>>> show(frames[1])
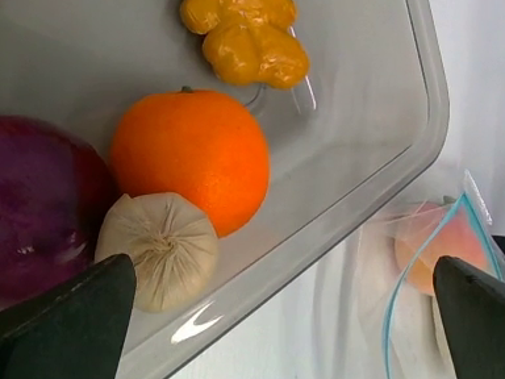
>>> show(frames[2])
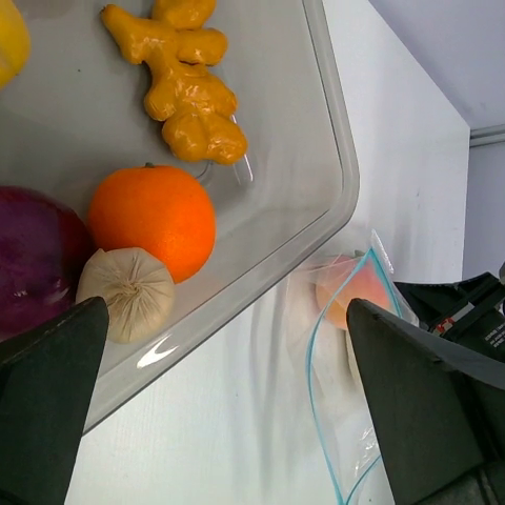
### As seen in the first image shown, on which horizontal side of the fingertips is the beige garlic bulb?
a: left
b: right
a: left

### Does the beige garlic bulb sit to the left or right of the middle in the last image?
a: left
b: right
a: left

